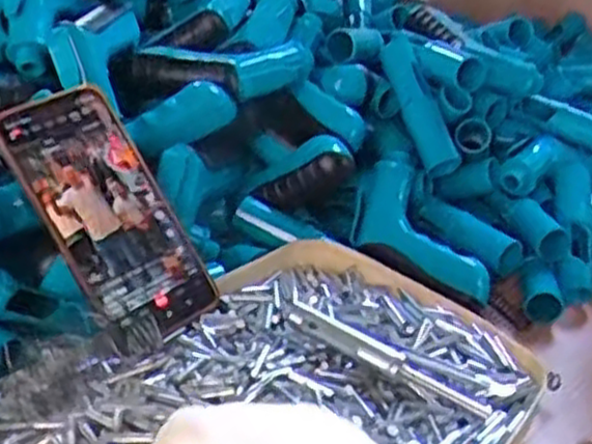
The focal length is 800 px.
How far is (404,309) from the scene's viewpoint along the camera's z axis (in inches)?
21.47

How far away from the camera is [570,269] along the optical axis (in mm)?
635

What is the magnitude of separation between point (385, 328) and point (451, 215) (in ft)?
0.535

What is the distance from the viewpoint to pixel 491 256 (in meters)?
0.620

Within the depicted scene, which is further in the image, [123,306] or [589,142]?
[589,142]

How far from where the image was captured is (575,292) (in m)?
0.631

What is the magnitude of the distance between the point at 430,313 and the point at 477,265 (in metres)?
0.073

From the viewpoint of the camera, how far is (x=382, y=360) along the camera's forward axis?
1.556 feet

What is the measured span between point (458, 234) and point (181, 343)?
258mm

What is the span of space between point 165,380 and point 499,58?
1.418 feet

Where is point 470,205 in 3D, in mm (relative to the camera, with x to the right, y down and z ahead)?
(155, -14, 710)

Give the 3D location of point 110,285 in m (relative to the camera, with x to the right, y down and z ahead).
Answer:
(-0.113, 0.039, 0.497)

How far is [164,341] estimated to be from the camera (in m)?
0.499

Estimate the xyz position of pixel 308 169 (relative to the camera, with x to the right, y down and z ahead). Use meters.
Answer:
(0.009, -0.039, 0.601)

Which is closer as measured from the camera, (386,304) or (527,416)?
(527,416)

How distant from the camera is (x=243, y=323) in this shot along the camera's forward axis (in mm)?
539

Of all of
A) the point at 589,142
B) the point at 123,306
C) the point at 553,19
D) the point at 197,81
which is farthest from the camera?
the point at 553,19

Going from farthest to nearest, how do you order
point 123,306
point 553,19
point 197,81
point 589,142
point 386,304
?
point 553,19 → point 589,142 → point 197,81 → point 386,304 → point 123,306

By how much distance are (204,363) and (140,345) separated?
0.159 feet

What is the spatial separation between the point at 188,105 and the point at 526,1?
24.71 inches

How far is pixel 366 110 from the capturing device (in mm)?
706

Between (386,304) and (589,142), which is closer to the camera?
(386,304)

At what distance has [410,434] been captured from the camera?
44.8 cm
